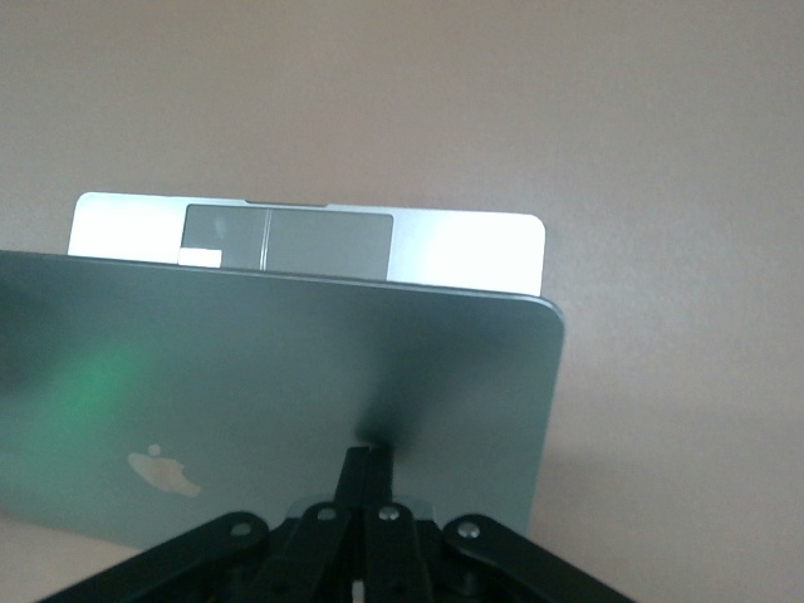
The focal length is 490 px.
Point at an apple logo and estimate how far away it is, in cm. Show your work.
Location: (163, 471)
Edges: (137, 452), (195, 496)
Size in pixels = sqrt((195 - 137)**2 + (496 - 452)**2) = 73 px
Physical size ~ 2.9 cm
Distance from the camera = focal length * physical size / size in pixels = 490 * 2.9 / 73 = 19.5 cm
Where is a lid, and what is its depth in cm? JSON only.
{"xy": [277, 377], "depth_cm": 14.6}
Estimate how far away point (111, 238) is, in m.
0.317
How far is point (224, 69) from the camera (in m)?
0.324
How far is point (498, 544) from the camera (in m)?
0.105
